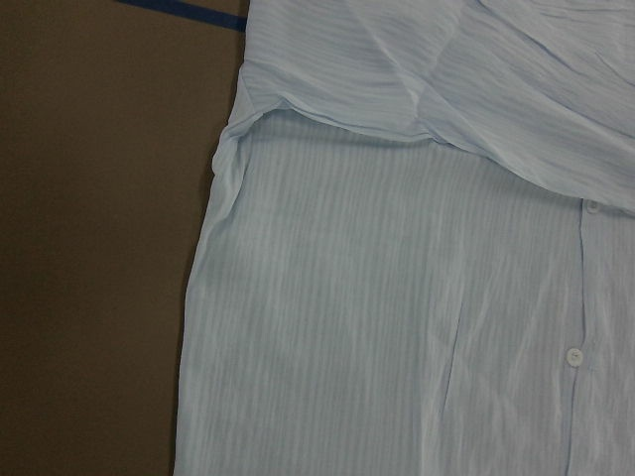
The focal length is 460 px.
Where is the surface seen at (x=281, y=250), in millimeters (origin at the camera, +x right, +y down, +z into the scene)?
(-22, 6, 282)

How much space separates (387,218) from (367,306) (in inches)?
2.30

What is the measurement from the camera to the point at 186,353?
26.4 centimetres

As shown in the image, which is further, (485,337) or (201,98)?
(485,337)

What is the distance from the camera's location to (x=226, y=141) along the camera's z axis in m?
0.278

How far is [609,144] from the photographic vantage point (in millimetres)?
341

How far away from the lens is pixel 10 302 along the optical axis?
248 millimetres

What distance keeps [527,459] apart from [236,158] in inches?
10.60

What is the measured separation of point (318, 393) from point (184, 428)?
0.260ft

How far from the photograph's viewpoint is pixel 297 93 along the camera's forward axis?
0.952 feet

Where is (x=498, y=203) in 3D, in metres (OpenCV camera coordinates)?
(0.124, -0.025, 0.318)

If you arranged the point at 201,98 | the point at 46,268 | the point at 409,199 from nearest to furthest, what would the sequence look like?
the point at 46,268
the point at 201,98
the point at 409,199

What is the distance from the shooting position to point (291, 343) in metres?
0.277

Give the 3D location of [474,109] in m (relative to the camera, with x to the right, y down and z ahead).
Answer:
(0.109, -0.091, 0.321)

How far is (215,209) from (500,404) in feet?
0.724

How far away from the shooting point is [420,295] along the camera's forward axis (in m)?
0.297

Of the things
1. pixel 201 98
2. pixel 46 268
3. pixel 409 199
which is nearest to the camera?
pixel 46 268

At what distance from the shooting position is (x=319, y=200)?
29.1 cm

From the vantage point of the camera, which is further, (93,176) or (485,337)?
(485,337)

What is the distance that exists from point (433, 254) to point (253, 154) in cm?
13.2

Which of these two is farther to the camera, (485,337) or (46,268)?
(485,337)

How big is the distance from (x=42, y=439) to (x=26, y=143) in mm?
163

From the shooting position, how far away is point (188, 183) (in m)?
0.275
